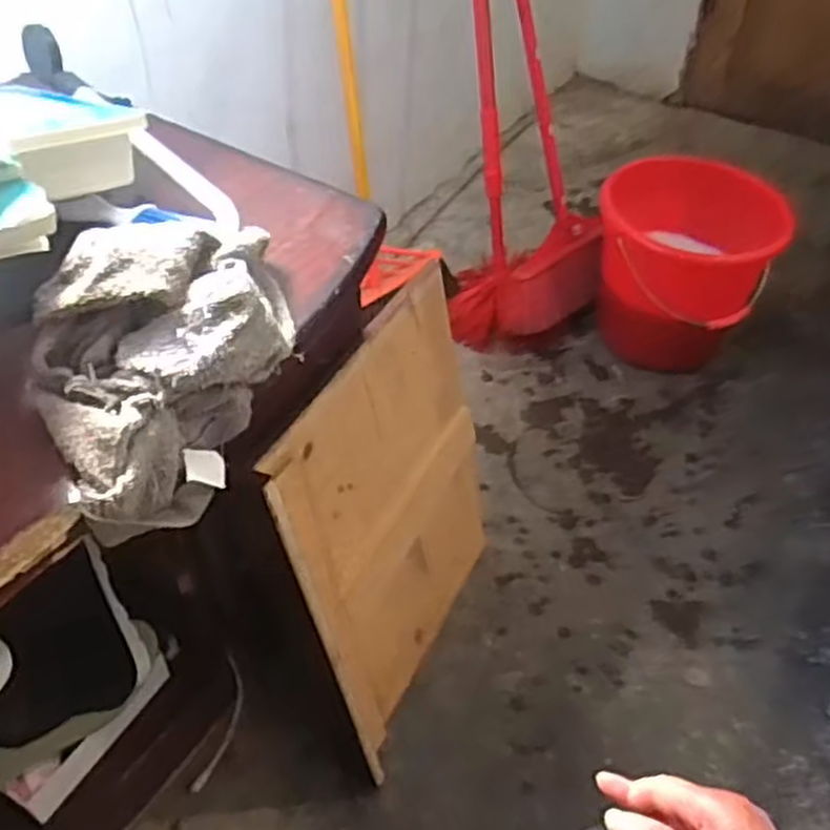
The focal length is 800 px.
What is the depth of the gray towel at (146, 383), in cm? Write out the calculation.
Opposite edges: (121, 224), (119, 543)
True size ≈ 19.7 cm
Apparent size = √((121 − 119)² + (543 − 224)²) = 319 px
Depth = focal length × true size / apparent size = 800 × 19.7 / 319 = 49.4 cm
